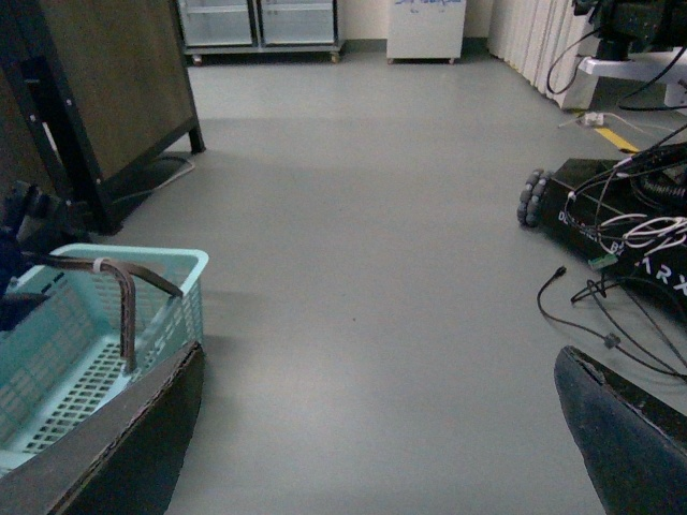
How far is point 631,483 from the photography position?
77 mm

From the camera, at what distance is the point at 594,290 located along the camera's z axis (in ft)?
3.151

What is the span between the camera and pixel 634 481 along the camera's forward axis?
0.251 feet

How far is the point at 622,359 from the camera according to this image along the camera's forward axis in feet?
2.570

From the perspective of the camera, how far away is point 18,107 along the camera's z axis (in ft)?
3.058

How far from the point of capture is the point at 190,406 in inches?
3.59

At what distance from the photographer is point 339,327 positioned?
88.8 cm

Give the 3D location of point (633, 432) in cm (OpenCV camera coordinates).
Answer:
(5.2, 3.1, 7.6)

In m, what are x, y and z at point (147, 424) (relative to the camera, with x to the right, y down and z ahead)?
(-0.035, 0.029, 0.075)

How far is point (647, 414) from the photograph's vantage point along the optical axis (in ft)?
0.245

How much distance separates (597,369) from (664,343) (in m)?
0.925

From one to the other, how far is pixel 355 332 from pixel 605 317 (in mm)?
527

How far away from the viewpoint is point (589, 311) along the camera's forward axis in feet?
2.977

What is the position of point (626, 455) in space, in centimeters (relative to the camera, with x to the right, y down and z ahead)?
(5.2, 3.6, 7.8)
